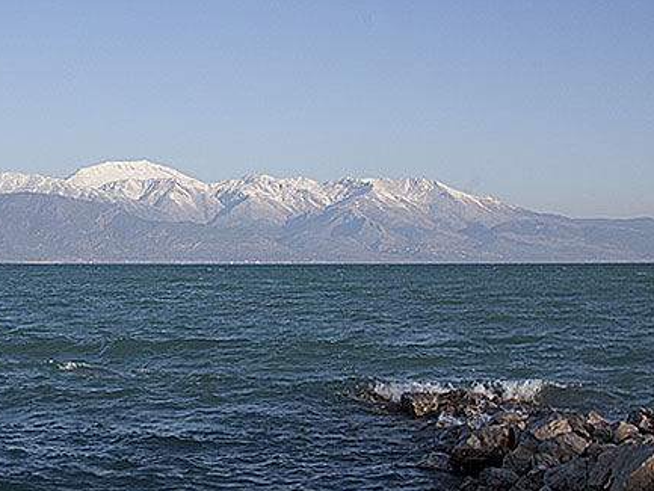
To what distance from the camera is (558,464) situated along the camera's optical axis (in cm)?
2036

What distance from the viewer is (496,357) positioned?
41942mm

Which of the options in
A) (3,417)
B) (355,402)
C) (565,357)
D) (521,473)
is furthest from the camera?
(565,357)

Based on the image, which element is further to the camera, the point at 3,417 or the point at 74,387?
the point at 74,387

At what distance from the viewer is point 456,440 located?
2410 cm

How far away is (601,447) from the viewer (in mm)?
21107

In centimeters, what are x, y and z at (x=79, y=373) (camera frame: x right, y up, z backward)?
(-863, -450, -3349)

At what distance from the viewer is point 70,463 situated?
2052 cm

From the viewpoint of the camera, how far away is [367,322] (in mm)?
58566

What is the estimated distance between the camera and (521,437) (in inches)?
884

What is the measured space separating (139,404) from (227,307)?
46.1m

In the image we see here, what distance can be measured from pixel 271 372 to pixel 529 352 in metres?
13.6

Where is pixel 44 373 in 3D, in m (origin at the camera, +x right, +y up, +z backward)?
(-9.79, -4.49, -33.21)

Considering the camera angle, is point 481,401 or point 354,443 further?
point 481,401

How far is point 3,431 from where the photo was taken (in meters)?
23.3

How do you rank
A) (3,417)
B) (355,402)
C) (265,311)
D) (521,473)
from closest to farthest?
1. (521,473)
2. (3,417)
3. (355,402)
4. (265,311)

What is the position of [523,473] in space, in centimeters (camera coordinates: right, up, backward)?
(383, -454, -2054)

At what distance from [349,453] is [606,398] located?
1207 centimetres

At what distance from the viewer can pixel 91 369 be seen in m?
34.7

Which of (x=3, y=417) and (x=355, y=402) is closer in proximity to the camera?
(x=3, y=417)

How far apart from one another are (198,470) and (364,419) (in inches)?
299

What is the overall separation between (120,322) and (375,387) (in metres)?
27.5

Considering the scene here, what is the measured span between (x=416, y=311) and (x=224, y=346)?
26813 millimetres
